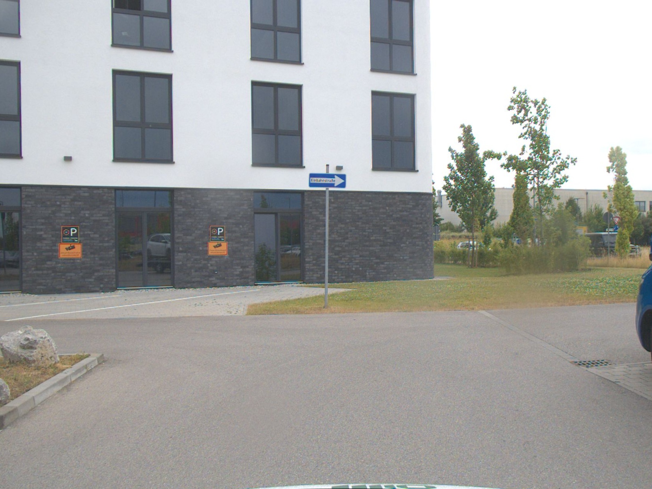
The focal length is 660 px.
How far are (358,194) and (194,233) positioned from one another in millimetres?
5518

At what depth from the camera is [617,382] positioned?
713cm

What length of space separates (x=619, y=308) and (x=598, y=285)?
398 cm

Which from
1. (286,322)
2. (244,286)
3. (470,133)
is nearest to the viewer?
(286,322)

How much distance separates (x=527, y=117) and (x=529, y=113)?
0.56ft

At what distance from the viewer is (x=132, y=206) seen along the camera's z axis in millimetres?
19589

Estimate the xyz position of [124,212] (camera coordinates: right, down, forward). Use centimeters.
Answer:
(-590, -91, 1949)

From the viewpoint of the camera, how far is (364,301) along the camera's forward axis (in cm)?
1563

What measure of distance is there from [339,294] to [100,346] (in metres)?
8.62

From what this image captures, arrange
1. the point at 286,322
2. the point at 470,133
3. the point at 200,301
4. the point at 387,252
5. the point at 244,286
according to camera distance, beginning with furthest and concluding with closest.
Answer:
the point at 470,133, the point at 387,252, the point at 244,286, the point at 200,301, the point at 286,322

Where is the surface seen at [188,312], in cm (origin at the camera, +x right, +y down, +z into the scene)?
(-285, 135, 1377)

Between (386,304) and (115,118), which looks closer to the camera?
(386,304)

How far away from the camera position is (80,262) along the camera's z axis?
18.9 meters

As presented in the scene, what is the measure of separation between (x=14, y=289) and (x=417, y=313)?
11806mm

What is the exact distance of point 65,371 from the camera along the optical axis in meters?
7.30

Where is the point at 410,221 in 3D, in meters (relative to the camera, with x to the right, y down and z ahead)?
(2.91, -0.74, 22.53)

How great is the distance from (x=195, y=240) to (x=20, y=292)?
4.96 meters

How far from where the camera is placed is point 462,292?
16.5 m

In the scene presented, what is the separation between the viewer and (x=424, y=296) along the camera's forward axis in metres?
15.9

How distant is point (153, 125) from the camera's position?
64.9ft

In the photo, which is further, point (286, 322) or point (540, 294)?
point (540, 294)

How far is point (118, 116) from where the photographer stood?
19500mm

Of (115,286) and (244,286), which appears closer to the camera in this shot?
(115,286)
